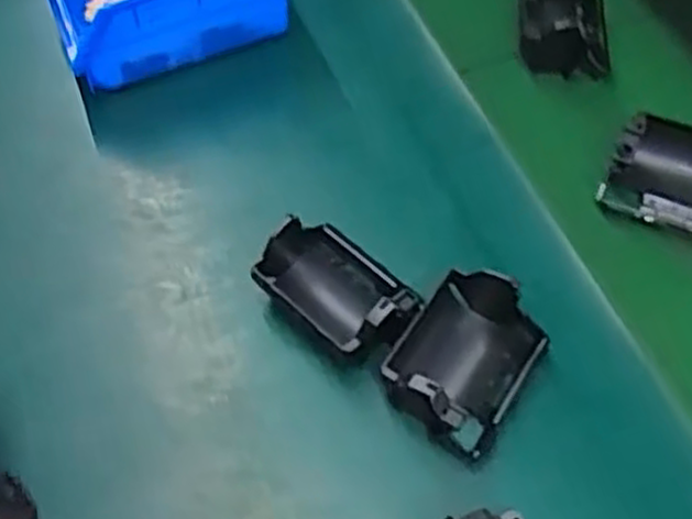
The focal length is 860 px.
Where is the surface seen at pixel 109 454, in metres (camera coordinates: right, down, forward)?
(-0.108, 0.090, 0.388)

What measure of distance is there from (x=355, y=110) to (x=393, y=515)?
0.227m

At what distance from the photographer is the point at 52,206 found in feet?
1.543

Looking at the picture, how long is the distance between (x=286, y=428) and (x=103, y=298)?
116 millimetres

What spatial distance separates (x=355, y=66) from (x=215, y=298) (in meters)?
0.170

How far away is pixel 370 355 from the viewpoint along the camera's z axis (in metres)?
0.401

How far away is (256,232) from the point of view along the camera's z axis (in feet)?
1.459

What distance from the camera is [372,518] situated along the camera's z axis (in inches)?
14.43

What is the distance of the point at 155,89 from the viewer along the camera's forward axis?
507mm

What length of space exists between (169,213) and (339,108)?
116mm

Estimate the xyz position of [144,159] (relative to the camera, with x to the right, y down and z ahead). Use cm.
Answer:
(-11.6, -5.7, 48.2)

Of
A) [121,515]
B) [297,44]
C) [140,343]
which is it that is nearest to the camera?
[121,515]

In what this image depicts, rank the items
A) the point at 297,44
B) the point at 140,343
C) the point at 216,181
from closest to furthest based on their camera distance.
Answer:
the point at 140,343 → the point at 216,181 → the point at 297,44

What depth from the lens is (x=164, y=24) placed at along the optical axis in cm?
45.8

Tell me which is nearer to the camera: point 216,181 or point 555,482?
point 555,482

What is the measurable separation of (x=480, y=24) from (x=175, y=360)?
446mm

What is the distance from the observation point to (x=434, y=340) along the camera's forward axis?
399 millimetres

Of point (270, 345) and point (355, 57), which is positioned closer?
point (270, 345)

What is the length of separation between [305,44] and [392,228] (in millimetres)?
140

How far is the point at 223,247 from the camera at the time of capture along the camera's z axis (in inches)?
17.28

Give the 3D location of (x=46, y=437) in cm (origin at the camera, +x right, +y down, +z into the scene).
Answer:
(-14.0, 8.4, 39.3)

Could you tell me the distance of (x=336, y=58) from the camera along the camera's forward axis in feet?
1.661

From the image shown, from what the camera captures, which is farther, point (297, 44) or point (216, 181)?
point (297, 44)
